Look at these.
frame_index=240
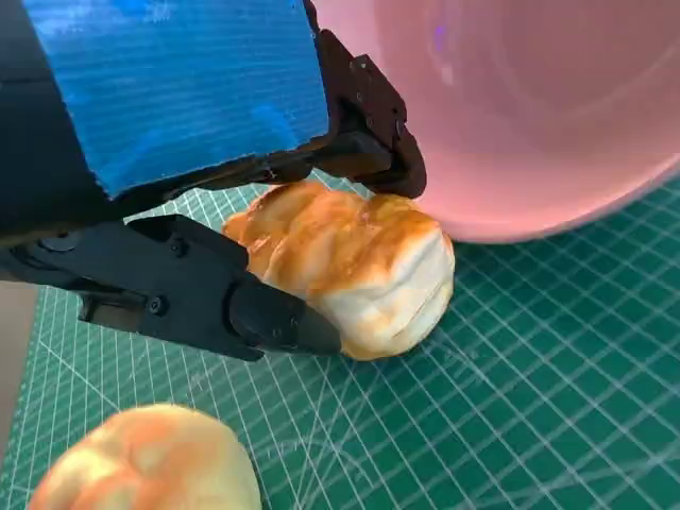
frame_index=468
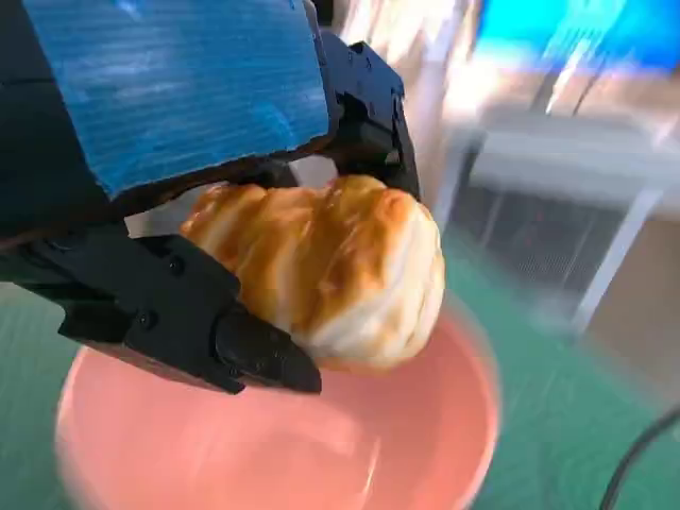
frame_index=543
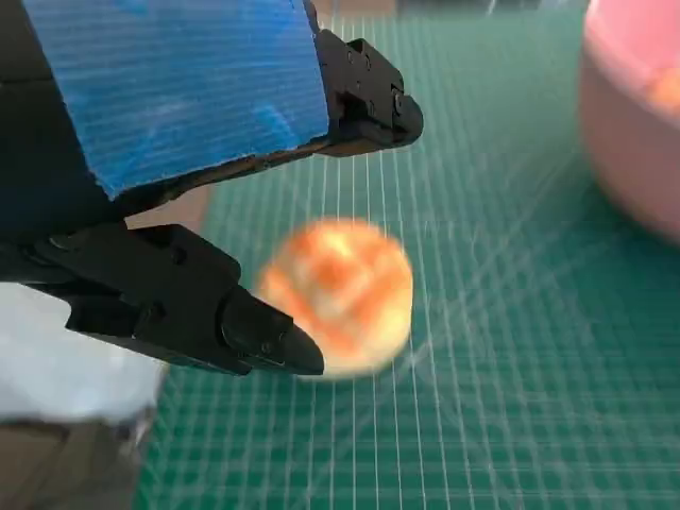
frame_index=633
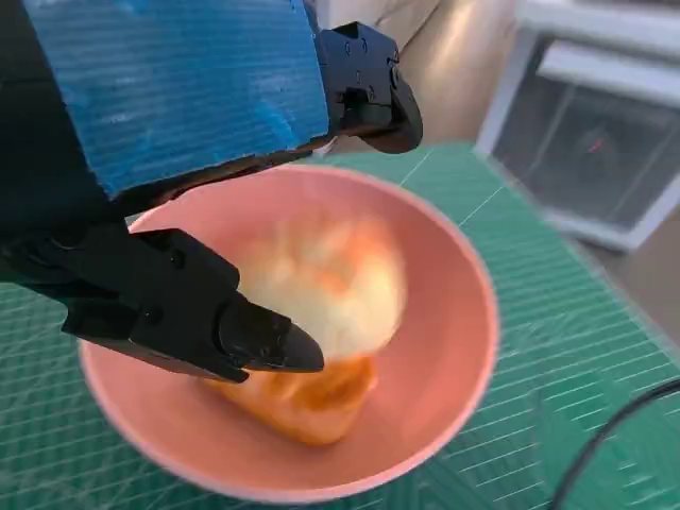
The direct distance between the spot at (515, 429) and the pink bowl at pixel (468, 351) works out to 90 mm.
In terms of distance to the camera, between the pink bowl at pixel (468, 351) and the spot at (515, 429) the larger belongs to the spot at (515, 429).
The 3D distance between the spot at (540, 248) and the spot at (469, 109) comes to 1561 mm.
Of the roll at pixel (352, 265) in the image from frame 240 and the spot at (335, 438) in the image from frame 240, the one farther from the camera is the spot at (335, 438) in the image from frame 240.
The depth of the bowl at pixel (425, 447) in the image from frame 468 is 222 mm.
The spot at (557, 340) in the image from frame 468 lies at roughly 355 mm from the camera.
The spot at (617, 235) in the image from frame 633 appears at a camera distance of 1172 mm.
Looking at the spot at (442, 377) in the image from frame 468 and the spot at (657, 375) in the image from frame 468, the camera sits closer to the spot at (442, 377) in the image from frame 468.
